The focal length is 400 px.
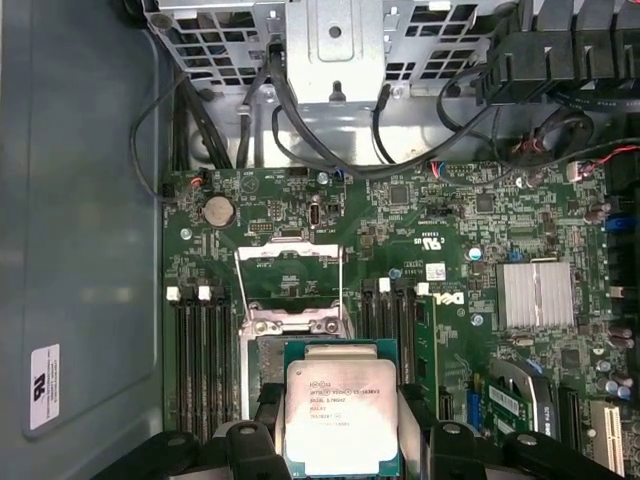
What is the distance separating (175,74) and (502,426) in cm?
30.0

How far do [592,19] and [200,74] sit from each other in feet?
0.748

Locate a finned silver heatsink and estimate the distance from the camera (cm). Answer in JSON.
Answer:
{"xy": [539, 296], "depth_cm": 25.5}

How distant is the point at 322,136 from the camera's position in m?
0.288

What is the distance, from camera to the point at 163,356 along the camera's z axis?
266 mm

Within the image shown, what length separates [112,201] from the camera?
0.209 metres

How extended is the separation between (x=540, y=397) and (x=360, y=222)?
143 millimetres

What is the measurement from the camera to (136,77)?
0.242m

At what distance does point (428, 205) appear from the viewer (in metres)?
0.270

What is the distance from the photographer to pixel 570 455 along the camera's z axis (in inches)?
3.80

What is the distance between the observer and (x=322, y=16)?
19.5cm

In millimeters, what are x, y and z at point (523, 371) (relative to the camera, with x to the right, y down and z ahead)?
(106, 66, 203)

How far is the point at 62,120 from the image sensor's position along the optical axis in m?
0.166

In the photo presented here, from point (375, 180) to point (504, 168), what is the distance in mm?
89

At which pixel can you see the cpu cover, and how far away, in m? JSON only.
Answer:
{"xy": [289, 269], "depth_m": 0.268}

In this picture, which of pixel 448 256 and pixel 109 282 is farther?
pixel 448 256

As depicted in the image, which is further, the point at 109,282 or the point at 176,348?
the point at 176,348

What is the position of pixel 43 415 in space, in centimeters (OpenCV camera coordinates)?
(-10.9, 6.8, 15.6)

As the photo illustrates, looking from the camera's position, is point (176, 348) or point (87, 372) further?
point (176, 348)
